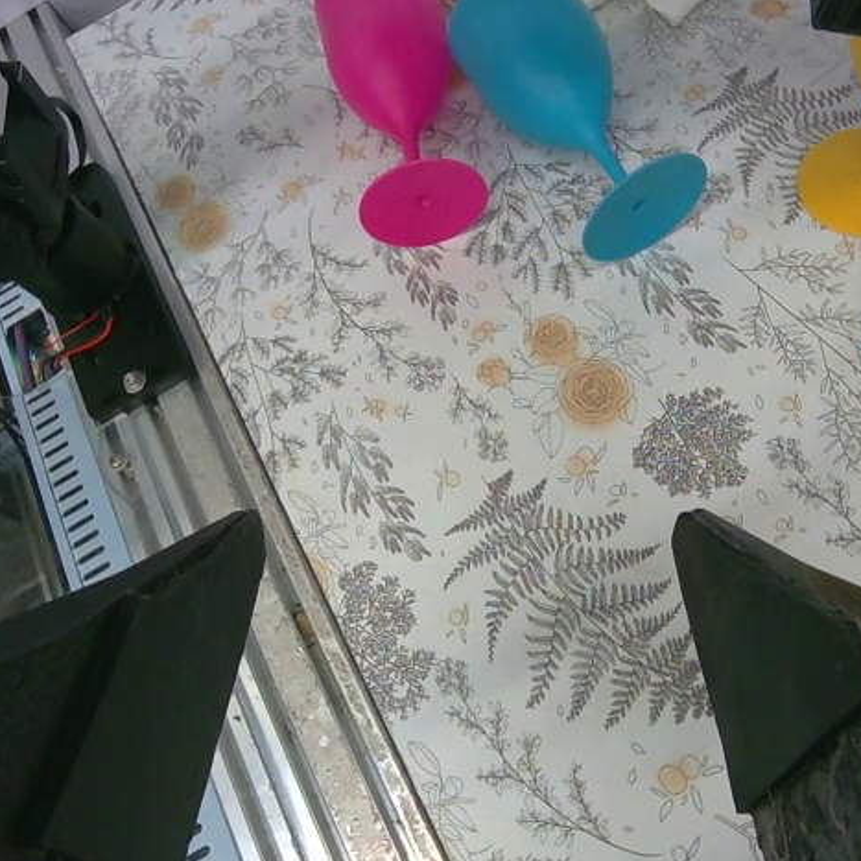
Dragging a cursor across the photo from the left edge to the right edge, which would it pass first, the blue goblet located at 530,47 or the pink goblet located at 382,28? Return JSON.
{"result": "the pink goblet"}
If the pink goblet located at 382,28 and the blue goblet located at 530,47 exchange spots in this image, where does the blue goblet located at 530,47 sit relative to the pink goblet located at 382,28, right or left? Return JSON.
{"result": "left"}
